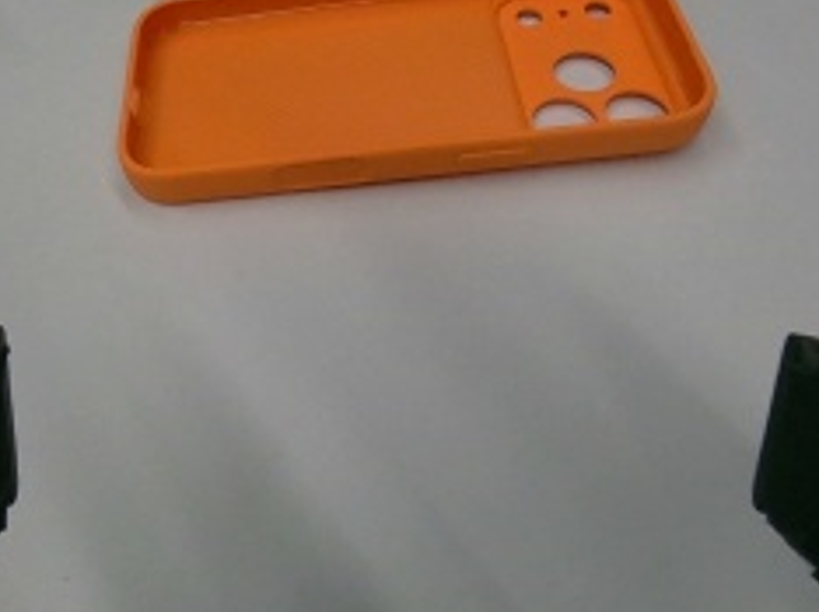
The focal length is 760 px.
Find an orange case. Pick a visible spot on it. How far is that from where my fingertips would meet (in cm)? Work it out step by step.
Where the fingertips would meet: at (368, 338), depth: about 11.2 cm
Orange case: at (383, 75), depth: about 21.9 cm
Forward = object depth - fingertip depth = 21.9 - 11.2 = 10.7 cm
Right of the fingertips: about 1.3 cm
Down from the fingertips: about -7.0 cm
Straight-line distance = sqrt(forward^2 + right^2 + down^2) = sqrt(10.7^2 + 1.3^2 + (-7.0)^2) = 12.9 cm
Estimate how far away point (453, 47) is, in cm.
22.3
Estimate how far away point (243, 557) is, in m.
0.15
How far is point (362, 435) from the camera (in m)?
0.16
